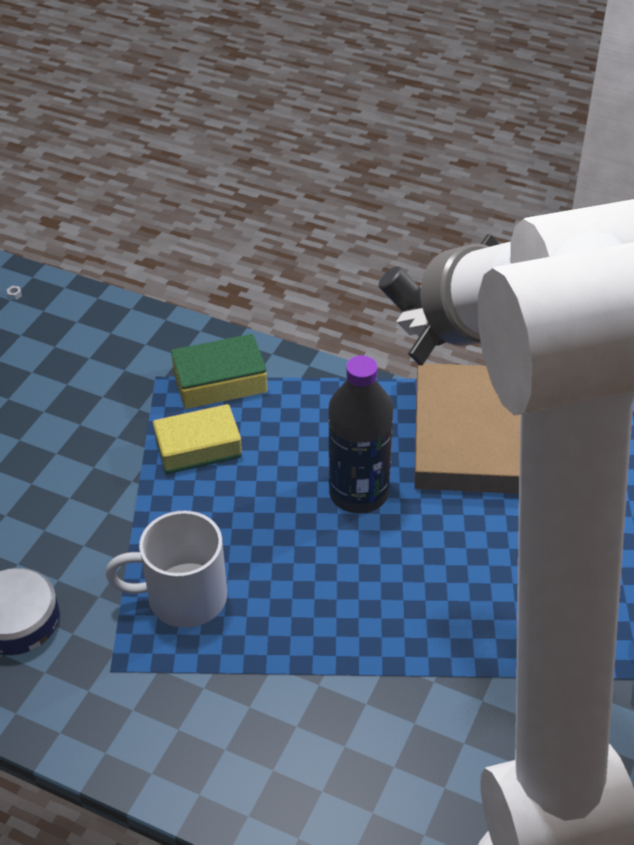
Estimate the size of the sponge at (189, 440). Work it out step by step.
True size ≈ 8.8 cm
Edge pixels: (158, 447), (237, 430)
Apparent size = sqrt((237 - 158)^2 + (447 - 430)^2) = 81 px
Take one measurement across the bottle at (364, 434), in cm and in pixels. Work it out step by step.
True size ≈ 6.3 cm
Edge pixels: (328, 434), (391, 434)
Apparent size = 391 - 328 = 63 px
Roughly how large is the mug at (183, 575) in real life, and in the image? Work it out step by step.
True size ≈ 11.0 cm
Edge pixels: (143, 533), (218, 612)
Apparent size = sqrt((218 - 143)^2 + (612 - 533)^2) = 109 px
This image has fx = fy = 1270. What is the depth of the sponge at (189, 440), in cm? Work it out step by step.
Depth = focal length * true size / apparent size = 1270 * 8.8 / 81 = 138.0 cm
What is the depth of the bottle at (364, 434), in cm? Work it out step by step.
Depth = focal length * true size / apparent size = 1270 * 6.3 / 63 = 127.0 cm
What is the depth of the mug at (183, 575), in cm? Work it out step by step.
Depth = focal length * true size / apparent size = 1270 * 11.0 / 109 = 128.2 cm
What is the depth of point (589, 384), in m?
0.711
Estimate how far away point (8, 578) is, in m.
1.253
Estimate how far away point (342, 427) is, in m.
1.263
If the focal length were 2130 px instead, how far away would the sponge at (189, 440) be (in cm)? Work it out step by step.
Depth = focal length * true size / apparent size = 2130 * 8.8 / 81 = 231.4 cm
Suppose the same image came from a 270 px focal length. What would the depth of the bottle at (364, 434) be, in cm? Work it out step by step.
Depth = focal length * true size / apparent size = 270 * 6.3 / 63 = 27.0 cm
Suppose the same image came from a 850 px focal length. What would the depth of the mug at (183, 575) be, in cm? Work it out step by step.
Depth = focal length * true size / apparent size = 850 * 11.0 / 109 = 85.8 cm
